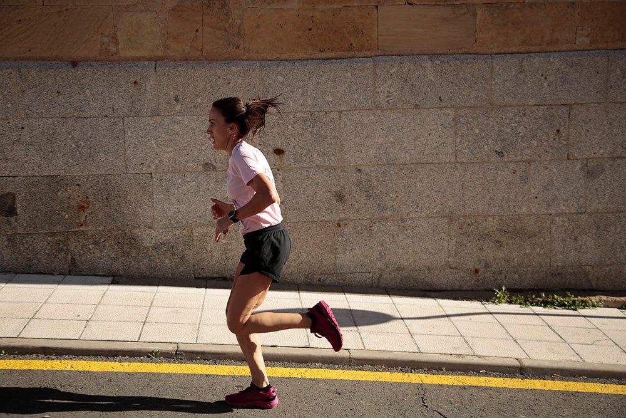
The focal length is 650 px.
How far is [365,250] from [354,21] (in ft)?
7.41

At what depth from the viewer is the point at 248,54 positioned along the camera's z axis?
629cm

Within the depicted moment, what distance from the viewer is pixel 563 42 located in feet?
21.5

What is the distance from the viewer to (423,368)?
15.8 feet

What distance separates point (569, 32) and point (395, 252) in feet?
9.25

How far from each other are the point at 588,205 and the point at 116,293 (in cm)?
475

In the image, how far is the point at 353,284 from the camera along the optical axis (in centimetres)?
662

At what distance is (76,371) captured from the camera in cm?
438

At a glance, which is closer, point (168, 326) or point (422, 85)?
point (168, 326)

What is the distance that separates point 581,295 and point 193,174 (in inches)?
164

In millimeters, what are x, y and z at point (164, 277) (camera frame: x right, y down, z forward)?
(-1456, 674, 6371)

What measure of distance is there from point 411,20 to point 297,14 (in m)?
1.13

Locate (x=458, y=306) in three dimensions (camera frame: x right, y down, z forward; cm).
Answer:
(140, 94, 625)

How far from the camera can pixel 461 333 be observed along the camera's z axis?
5449 millimetres

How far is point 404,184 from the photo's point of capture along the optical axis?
6.52 metres

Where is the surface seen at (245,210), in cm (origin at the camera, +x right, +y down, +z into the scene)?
(-38, 1, 366)

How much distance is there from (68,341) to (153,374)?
2.54ft

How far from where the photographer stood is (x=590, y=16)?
257 inches

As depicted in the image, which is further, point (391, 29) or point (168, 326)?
point (391, 29)

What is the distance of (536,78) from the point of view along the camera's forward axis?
6.52 m

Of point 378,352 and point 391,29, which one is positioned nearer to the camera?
point 378,352
